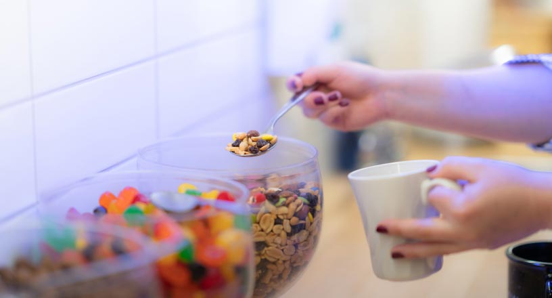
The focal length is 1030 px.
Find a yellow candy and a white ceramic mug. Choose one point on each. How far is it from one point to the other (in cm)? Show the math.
Yellow candy: at (234, 244), depth ≈ 74.0 cm
White ceramic mug: at (396, 204), depth ≈ 84.6 cm
Gap in the image plane ≈ 13.0 cm
Depth gap = 84.6 - 74.0 = 10.6 cm
Straight-line distance = √(gap in the image plane² + depth gap²) = √(13.0² + 10.6²) = 16.8 cm
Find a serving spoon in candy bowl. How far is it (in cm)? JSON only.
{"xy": [274, 120], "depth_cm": 102.5}
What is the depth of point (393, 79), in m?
1.148
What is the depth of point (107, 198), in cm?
81.5
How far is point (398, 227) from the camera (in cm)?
84.5
